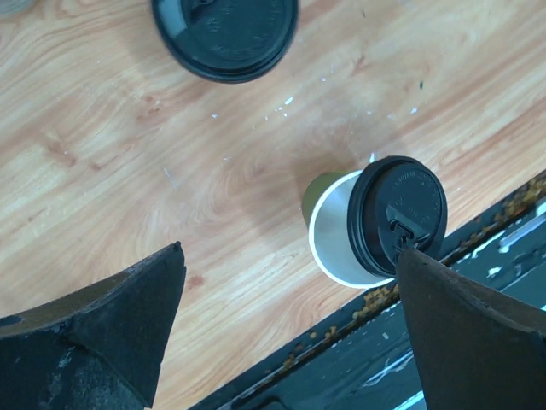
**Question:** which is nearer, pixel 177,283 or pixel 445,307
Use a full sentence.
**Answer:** Of pixel 445,307 and pixel 177,283, the one nearer the lens is pixel 445,307.

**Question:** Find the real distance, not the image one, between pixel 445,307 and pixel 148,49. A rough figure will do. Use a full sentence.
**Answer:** The straight-line distance between pixel 445,307 and pixel 148,49 is 32 cm.

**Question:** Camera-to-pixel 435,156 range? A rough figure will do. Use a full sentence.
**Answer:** The distance from the camera to pixel 435,156 comes out to 37 cm.

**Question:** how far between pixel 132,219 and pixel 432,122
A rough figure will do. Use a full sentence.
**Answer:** The distance of pixel 132,219 from pixel 432,122 is about 31 cm.

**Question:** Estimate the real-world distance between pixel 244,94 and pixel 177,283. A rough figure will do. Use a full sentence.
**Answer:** The estimated distance from pixel 177,283 to pixel 244,94 is 24 cm.

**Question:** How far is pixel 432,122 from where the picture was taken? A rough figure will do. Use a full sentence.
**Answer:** Seen from the camera, pixel 432,122 lies at a depth of 36 cm.

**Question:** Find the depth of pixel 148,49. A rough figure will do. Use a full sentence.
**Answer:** The distance between the lens and pixel 148,49 is 33 cm.

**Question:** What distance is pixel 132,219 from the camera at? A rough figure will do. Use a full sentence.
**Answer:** Measured from the camera, pixel 132,219 is 35 cm away.

